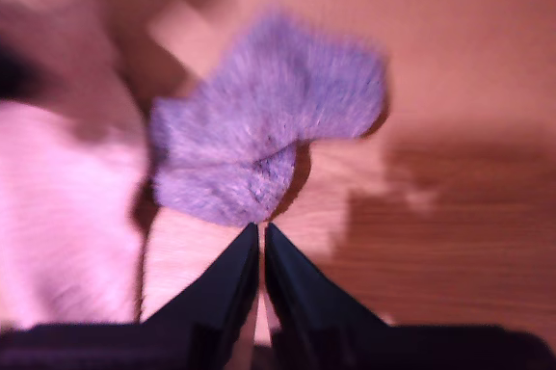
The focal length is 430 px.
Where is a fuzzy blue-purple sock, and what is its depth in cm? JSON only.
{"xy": [267, 133], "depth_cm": 23.5}
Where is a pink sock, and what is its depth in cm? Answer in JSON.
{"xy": [46, 211], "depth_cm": 26.4}
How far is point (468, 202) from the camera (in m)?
0.255
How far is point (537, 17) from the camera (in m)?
0.287
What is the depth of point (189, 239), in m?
0.263
